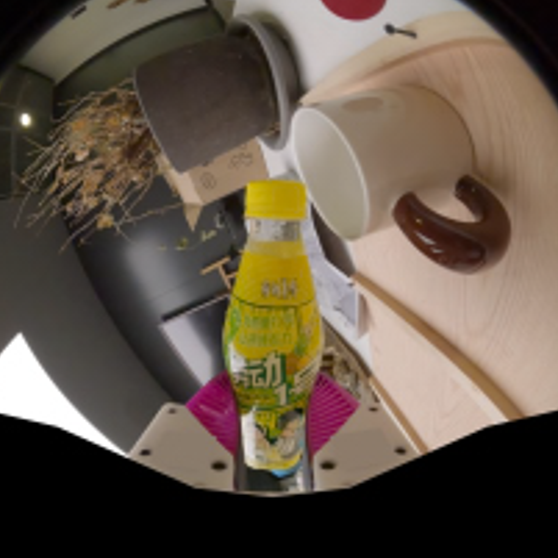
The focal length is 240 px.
[INFO] farther target (the surface at (428,137), the surface at (173,267)): the surface at (173,267)
[INFO] the surface at (165,276) minus the surface at (392,342) depth: 2.04m
[INFO] camera range gap the surface at (159,334) over the surface at (453,378): 2.38m
[INFO] measured depth of the surface at (98,267): 2.17m
